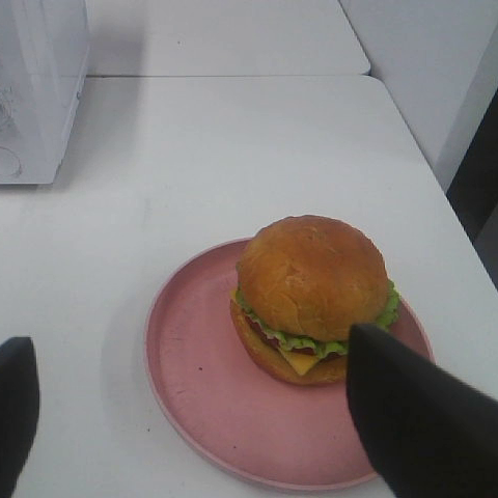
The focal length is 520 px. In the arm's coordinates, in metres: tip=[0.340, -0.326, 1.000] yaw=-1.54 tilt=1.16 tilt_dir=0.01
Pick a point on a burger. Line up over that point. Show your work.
Burger: at (312, 299)
Spot straight below the gripper: below the image
Gap right in the image ≈ 0.091 m
Gap up in the image ≈ 0.149 m
Image right, in the arm's axes = (cos(yaw), sin(yaw)) = (cos(-1.54), sin(-1.54)) = (0.031, -1.000)
Image up, in the arm's axes = (-sin(yaw), cos(yaw)) = (1.000, 0.031)
Move = gap right · image right + gap up · image up = 0.091 · (0.031, -1.000) + 0.149 · (1.000, 0.031) = (0.152, -0.086) m
Goal = tip + move = (0.340, -0.326) + (0.152, -0.086) = (0.492, -0.412) m
Distance to move = √(0.152² + (-0.086)²) = 0.175 m
Lined up to begin with (within 0.02 m)? 0.175 ≥ 0.02, so no
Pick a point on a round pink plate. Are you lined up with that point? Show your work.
Round pink plate: at (206, 385)
Spot straight below the gripper: below the image
Gap right in the image ≈ 0.031 m
Gap up in the image ≈ 0.137 m
Image right, in the arm's axes = (cos(yaw), sin(yaw)) = (cos(-1.54), sin(-1.54)) = (0.031, -1.000)
Image up, in the arm's axes = (-sin(yaw), cos(yaw)) = (1.000, 0.031)
Move = gap right · image right + gap up · image up = 0.031 · (0.031, -1.000) + 0.137 · (1.000, 0.031) = (0.138, -0.027) m
Goal = tip + move = (0.340, -0.326) + (0.138, -0.027) = (0.478, -0.353) m
Distance to move = √(0.138² + (-0.027)²) = 0.141 m
Lined up (within 0.02 m)? 0.141 ≥ 0.02, so no
